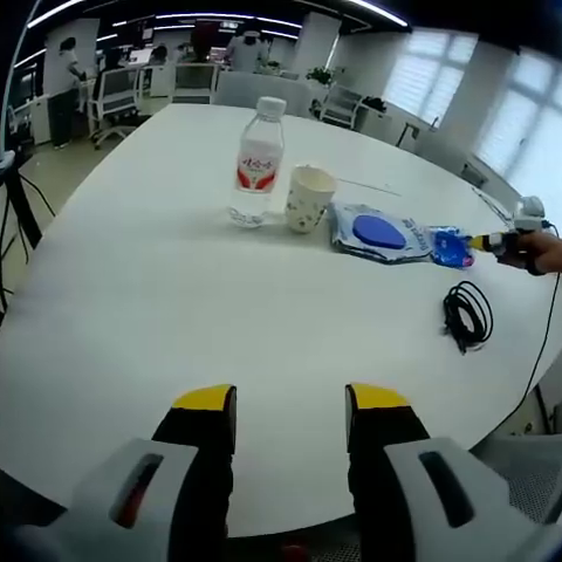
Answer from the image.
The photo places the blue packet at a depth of 429 millimetres.
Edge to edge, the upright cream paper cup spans 55 millimetres.
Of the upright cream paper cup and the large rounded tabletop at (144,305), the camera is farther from the upright cream paper cup.
